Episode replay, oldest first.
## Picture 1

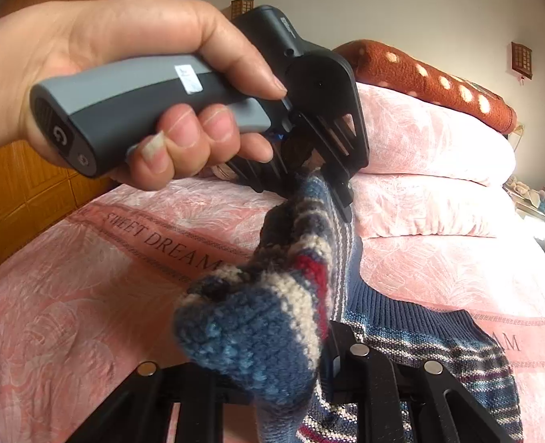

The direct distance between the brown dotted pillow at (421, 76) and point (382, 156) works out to 226 mm.
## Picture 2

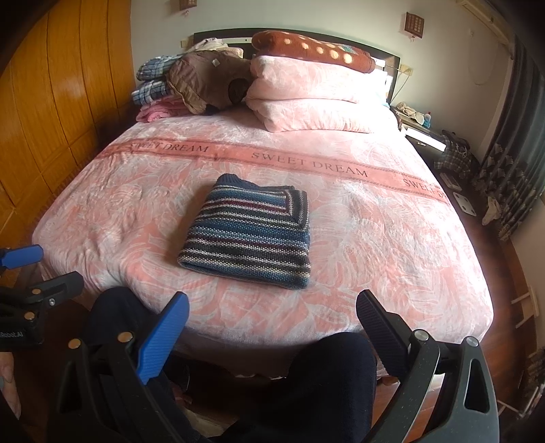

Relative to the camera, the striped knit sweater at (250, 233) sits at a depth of 408 mm.
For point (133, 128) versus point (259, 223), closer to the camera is point (259, 223).
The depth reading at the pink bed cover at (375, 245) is 479 mm.
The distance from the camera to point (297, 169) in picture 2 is 660 mm.
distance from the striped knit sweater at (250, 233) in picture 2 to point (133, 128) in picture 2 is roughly 1100 mm
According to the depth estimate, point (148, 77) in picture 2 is 791 mm from the camera.
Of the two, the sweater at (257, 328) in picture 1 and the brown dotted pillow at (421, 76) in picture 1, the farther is the brown dotted pillow.
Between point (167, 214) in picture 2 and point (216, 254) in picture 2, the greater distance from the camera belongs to point (167, 214) in picture 2.
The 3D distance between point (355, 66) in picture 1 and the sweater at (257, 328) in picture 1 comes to 574 mm.
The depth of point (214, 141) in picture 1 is 89 mm.
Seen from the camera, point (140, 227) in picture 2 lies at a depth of 460 mm.
